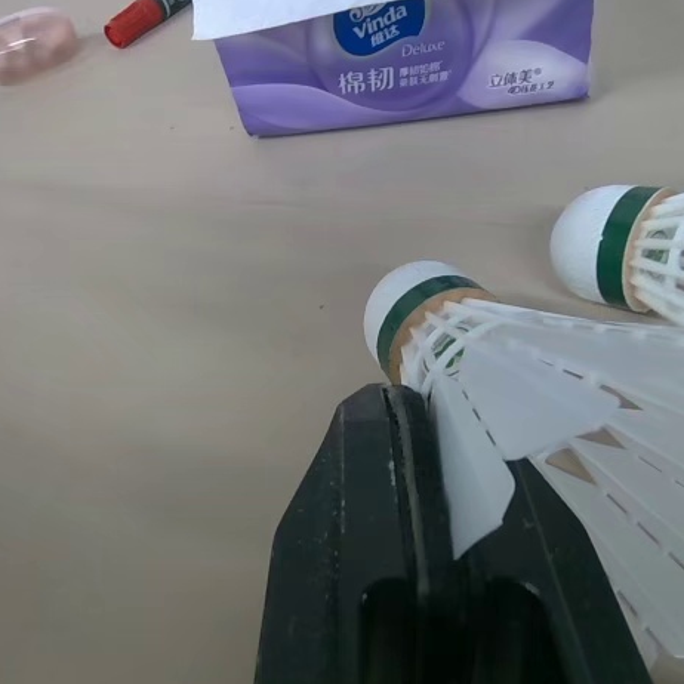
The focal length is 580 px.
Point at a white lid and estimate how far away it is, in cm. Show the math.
Position in the image: (579, 228)
Edges: (572, 291), (599, 188)
Span in the image = sqrt((599 - 572)^2 + (291 - 188)^2) = 106 px
Actual span: about 2.5 cm
Distance from the camera = focal length * actual span / span in the image = 580 * 2.5 / 106 = 13.7 cm
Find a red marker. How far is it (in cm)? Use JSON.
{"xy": [125, 28], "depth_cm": 31.1}
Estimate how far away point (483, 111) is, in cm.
19.5
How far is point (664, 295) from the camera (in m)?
0.122
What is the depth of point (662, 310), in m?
0.124
